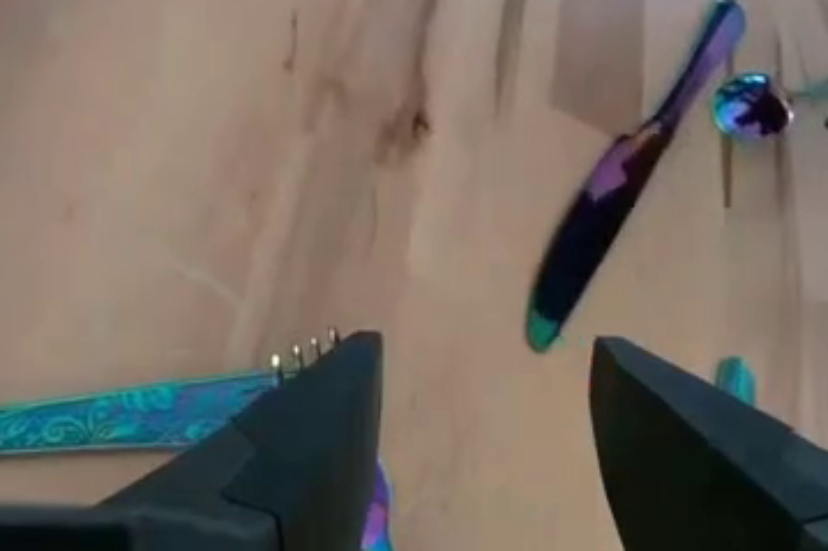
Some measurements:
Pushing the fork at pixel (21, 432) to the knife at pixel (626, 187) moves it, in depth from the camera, farther
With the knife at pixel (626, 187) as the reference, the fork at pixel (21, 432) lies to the left in the picture.
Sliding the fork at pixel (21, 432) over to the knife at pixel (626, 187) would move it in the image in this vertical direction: up.
